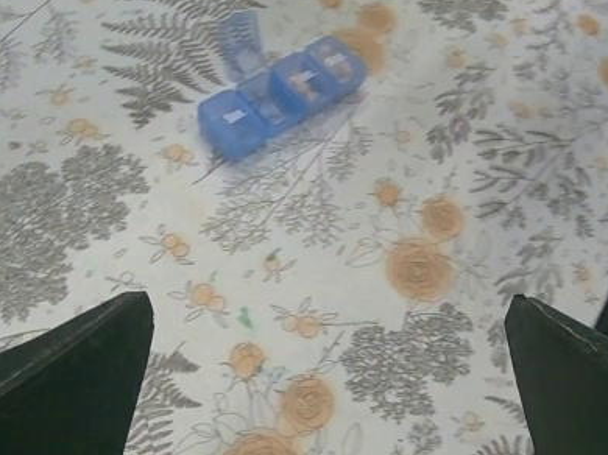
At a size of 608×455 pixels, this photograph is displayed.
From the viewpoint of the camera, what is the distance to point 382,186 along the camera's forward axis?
1.280 feet

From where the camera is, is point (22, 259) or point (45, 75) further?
point (45, 75)

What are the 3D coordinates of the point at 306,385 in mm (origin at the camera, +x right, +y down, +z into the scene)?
(1, 84, 323)

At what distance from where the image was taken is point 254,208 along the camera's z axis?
1.208ft

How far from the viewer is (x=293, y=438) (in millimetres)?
309

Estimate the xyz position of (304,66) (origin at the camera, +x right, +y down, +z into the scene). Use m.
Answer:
(0.001, -0.104, 0.396)

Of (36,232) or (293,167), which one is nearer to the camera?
(36,232)

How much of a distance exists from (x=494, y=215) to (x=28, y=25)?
0.33 m

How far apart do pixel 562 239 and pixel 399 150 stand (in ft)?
0.40

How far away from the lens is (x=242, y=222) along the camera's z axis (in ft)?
1.19

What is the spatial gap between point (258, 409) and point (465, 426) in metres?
0.11

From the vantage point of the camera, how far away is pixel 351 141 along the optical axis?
1.321 ft

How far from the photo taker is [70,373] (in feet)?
0.35

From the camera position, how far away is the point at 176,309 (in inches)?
13.07

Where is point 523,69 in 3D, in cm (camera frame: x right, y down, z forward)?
(16.8, -12.1, 46.1)

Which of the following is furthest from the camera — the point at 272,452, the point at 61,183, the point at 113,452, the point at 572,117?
the point at 572,117

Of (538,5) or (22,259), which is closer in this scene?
(22,259)

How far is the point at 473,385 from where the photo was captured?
1.105 ft

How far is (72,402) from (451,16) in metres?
0.45

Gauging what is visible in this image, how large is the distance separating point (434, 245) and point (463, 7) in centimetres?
22.0

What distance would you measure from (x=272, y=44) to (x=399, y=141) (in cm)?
11.4

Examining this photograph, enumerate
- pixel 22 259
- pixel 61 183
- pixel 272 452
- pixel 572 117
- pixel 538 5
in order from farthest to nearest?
pixel 538 5
pixel 572 117
pixel 61 183
pixel 22 259
pixel 272 452

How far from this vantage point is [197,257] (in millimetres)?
348
